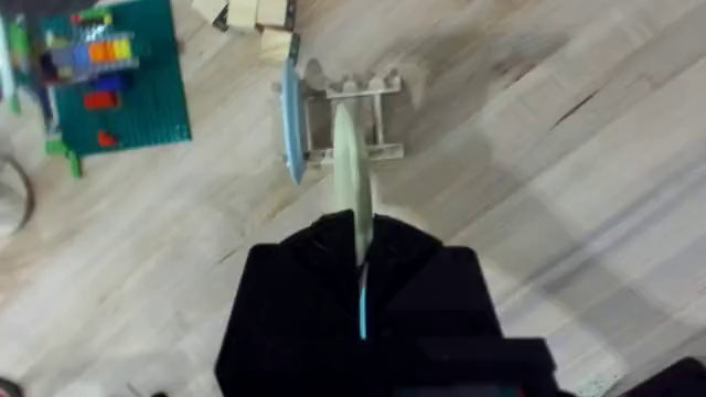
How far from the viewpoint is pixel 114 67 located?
390 millimetres

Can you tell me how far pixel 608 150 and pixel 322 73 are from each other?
0.992 feet

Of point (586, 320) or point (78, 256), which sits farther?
point (78, 256)

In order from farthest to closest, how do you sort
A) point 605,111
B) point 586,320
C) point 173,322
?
point 173,322, point 586,320, point 605,111

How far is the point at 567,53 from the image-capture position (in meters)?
0.399

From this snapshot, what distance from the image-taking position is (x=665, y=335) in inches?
16.45

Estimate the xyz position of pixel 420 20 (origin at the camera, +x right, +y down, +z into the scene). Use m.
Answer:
(0.065, -0.177, 0.413)

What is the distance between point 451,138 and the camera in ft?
1.385

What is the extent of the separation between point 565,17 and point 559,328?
0.320 metres

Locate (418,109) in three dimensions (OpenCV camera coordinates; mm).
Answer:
(64, -87, 423)

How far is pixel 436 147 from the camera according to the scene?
1.395 feet

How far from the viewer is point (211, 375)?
0.490 m

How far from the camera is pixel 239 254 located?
0.468m

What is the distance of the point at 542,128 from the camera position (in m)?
0.410

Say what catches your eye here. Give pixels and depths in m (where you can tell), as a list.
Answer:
- pale cream round plate [353, 192]
- racked blue plate [292, 124]: 0.326 m

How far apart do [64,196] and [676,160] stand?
2.222 feet

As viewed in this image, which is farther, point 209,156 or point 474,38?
point 209,156

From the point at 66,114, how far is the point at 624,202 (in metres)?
0.622
